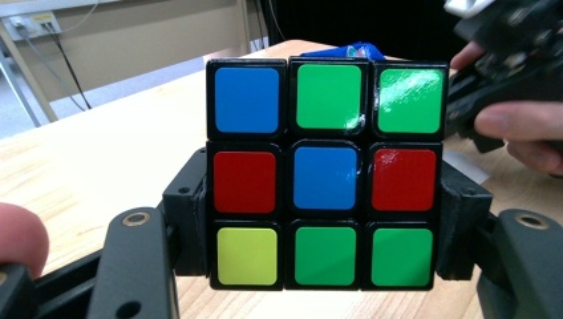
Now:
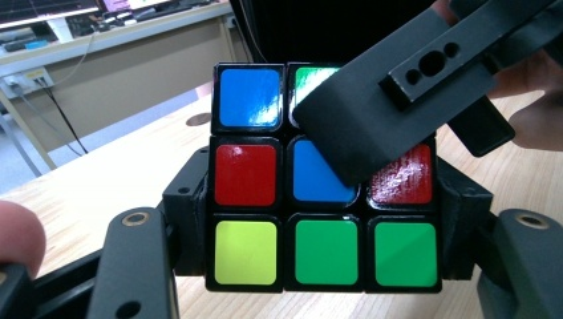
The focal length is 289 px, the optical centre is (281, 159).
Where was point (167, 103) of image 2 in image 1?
[175, 67]
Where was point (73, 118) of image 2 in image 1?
[78, 70]
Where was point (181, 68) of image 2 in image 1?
[192, 32]
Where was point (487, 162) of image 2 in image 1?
hidden
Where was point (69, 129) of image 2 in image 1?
[74, 81]
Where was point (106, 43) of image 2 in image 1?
out of view
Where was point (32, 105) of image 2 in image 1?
[37, 51]
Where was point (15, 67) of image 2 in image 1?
[21, 7]
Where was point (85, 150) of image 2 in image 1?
[88, 105]
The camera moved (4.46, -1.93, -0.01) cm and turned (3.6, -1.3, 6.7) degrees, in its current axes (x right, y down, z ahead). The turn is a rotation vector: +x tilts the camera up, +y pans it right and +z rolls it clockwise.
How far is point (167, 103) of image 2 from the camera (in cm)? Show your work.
In image 1: (175, 67)
Lens distortion: small
Without the rotation = (175, 67) rotated by (-3.6, 1.3, -6.7) degrees = (175, 99)
Disparity in x = 175 − 167 = 8 px, too small to triangulate
Depth by eye ≈ 166.0 cm
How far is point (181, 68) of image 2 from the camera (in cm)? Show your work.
In image 1: (192, 32)
Lens distortion: small
Without the rotation = (192, 32) rotated by (-3.6, 1.3, -6.7) degrees = (188, 64)
Disparity in x = 188 − 181 = 7 px, too small to triangulate
Depth by eye ≈ 166.5 cm
